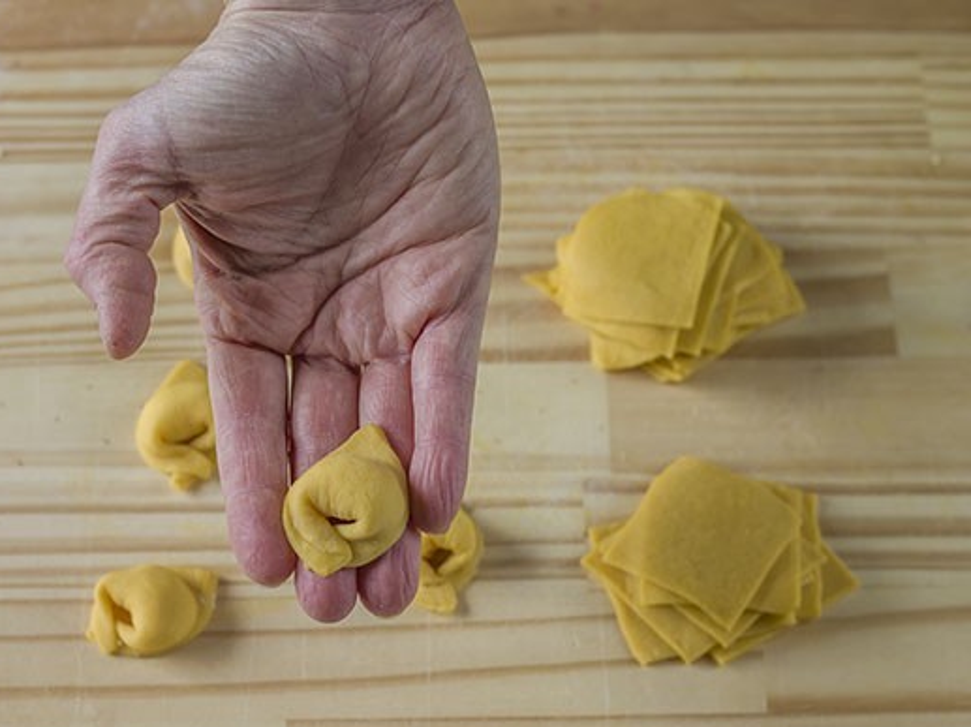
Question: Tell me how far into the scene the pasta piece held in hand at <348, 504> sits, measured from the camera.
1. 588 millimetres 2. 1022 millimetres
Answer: 1. 588 millimetres

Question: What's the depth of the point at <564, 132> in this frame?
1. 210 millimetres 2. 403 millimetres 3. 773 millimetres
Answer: 3. 773 millimetres

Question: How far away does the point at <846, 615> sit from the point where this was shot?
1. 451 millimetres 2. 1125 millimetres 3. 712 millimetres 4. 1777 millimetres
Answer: 3. 712 millimetres

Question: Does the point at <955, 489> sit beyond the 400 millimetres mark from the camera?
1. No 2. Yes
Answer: 2. Yes

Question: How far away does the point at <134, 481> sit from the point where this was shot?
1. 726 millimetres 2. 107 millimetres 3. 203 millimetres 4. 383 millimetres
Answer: 1. 726 millimetres

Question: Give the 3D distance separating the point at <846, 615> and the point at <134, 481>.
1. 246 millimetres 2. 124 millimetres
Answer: 1. 246 millimetres

